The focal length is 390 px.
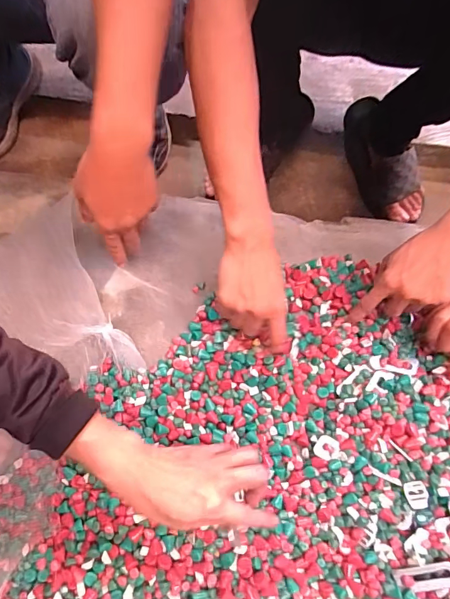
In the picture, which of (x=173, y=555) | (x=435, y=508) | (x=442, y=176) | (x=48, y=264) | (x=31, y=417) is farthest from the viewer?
(x=442, y=176)

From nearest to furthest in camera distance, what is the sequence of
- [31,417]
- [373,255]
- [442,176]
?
[31,417] → [373,255] → [442,176]

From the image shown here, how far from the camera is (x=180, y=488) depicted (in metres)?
0.304

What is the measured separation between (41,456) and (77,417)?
0.176 metres

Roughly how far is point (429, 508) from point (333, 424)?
0.431ft

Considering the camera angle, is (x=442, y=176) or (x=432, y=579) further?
(x=442, y=176)

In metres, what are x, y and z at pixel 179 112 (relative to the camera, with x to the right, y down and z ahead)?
(-0.103, -0.366, 0.881)

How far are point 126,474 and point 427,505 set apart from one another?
1.104 feet

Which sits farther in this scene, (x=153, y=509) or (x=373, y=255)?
(x=373, y=255)

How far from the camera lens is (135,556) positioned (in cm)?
36.4

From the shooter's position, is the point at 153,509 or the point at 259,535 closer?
the point at 153,509

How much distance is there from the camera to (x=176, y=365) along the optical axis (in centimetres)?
50.0

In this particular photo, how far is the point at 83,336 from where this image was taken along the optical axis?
1.563ft

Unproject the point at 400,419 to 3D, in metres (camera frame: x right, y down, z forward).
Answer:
(0.205, 0.148, 0.479)

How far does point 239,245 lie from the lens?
45.6 centimetres

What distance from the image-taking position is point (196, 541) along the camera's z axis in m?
0.383

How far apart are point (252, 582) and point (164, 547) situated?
0.100 m

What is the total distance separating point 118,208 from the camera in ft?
1.439

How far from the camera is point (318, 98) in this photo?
0.938 meters

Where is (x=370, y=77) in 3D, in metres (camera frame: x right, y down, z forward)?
(0.287, -0.440, 0.965)

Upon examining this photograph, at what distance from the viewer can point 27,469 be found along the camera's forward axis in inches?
16.03

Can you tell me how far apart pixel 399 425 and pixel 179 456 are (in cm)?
27.8

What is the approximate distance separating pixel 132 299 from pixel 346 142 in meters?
0.575
